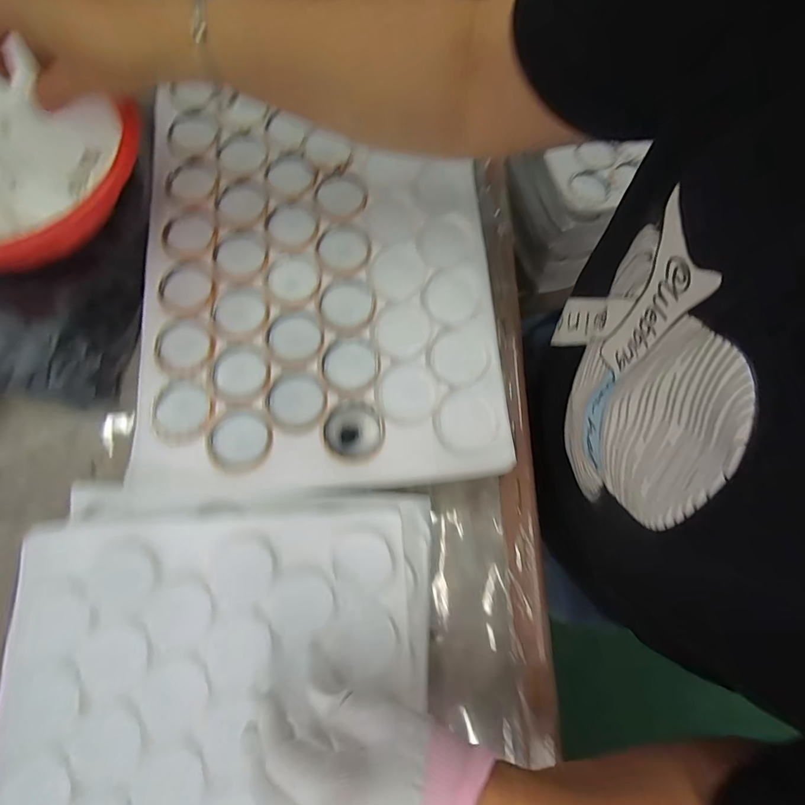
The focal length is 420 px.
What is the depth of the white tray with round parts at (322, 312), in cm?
37.8
